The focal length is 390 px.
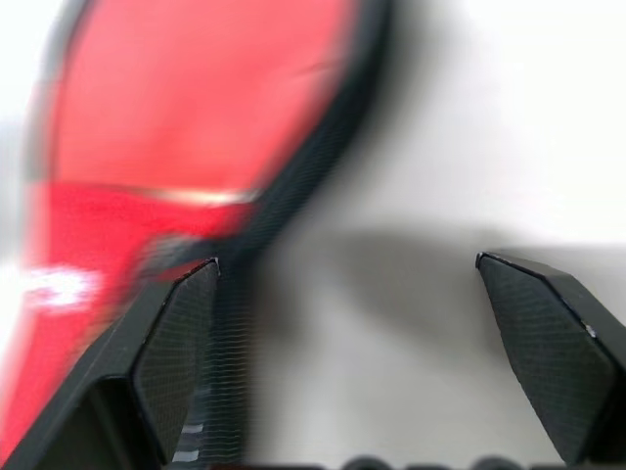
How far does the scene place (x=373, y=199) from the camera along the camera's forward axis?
12.2 centimetres

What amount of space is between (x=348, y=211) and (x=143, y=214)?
0.068m

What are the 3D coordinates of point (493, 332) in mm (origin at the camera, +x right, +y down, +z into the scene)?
(49, 26, 102)

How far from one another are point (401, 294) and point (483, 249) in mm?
26

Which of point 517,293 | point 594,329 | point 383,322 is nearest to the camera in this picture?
point 594,329

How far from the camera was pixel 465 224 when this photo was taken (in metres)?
0.111

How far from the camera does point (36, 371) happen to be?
0.438 feet

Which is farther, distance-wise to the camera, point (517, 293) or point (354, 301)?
point (354, 301)

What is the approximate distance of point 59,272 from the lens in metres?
0.138

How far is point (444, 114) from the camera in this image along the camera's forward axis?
11.7 centimetres

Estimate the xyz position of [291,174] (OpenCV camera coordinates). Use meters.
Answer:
(-0.005, -0.018, 0.115)

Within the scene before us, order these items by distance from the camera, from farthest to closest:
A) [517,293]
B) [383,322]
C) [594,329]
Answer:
[383,322], [517,293], [594,329]

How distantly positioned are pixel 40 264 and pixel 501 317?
156mm

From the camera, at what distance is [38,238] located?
0.150 metres

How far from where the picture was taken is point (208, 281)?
0.097 metres

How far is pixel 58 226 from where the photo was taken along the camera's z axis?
14.7cm

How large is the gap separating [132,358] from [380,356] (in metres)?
0.074

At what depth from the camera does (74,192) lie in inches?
5.95

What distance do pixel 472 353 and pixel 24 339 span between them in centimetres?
15.3

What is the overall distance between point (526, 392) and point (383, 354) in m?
0.040

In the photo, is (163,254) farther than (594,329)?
Yes

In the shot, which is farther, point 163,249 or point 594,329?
point 163,249

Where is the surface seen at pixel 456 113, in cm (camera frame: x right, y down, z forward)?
(4.5, -3.7, 11.6)
